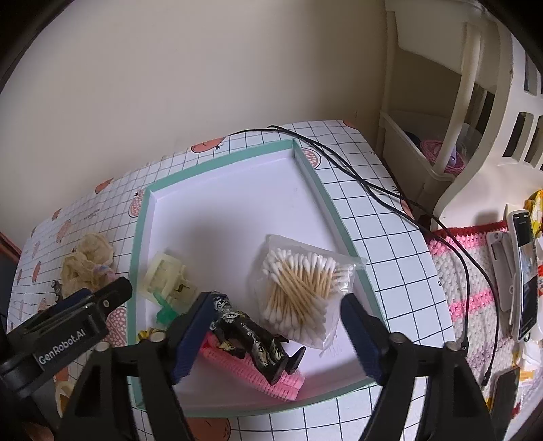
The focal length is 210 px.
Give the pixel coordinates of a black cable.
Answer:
(386, 205)

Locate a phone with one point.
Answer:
(524, 271)

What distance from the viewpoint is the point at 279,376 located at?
114 millimetres

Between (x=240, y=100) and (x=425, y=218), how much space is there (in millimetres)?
372

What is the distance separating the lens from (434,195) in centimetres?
25.2

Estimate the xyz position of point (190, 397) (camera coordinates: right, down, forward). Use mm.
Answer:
(-80, 151, 144)

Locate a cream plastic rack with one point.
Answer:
[451,112]

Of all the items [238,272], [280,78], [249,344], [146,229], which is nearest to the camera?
[249,344]

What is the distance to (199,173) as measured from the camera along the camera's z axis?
277 millimetres

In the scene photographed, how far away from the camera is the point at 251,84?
1.008ft

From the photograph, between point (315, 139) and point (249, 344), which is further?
point (315, 139)

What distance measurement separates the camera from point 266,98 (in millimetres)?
335

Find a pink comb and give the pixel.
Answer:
(251, 367)

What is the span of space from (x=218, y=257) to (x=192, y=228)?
0.060 metres

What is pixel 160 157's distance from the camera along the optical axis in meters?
0.359

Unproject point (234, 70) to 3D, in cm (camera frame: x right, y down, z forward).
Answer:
(-7.1, -30.1, 28.0)

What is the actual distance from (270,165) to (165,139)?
0.274 metres

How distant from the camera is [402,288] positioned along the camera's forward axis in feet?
0.570

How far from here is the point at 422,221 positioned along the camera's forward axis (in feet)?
0.730

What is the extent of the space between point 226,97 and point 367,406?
491mm

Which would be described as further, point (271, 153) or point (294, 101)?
point (294, 101)
